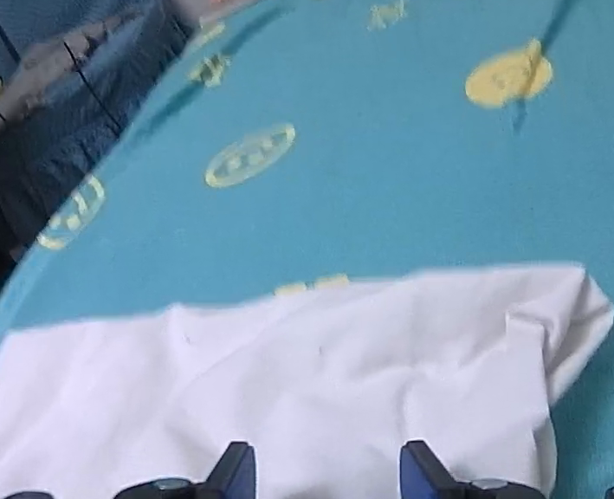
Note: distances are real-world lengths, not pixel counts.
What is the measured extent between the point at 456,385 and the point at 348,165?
0.26 m

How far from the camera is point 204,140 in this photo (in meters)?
0.56

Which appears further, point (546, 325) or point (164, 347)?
point (164, 347)

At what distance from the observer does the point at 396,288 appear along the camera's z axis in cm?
24.2

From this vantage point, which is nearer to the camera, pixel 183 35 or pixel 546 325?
pixel 546 325

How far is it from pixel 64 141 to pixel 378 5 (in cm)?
64.7

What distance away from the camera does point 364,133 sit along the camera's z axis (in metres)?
0.45

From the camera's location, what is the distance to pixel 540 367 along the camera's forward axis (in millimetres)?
172

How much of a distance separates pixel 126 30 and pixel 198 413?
1.03 metres

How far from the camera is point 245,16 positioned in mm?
811

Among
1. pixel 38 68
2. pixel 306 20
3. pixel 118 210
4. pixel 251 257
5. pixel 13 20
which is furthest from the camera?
pixel 13 20

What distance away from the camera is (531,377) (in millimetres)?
171

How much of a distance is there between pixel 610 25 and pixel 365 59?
0.690 ft

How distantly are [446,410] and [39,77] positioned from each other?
103.4cm

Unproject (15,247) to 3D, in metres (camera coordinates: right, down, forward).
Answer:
(-0.577, -0.013, 1.184)

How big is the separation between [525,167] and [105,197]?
0.39 meters

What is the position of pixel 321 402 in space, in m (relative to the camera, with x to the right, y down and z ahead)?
(0.005, 0.048, 0.198)

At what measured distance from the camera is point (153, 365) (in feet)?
0.96

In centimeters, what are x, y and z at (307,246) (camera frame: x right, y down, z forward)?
(0.0, -0.2, 37.7)

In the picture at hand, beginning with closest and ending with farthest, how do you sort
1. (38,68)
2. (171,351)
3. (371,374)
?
(371,374)
(171,351)
(38,68)

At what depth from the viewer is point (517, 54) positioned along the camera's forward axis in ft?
1.43

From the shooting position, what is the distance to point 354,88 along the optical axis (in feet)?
1.66

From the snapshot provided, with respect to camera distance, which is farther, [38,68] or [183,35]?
[183,35]
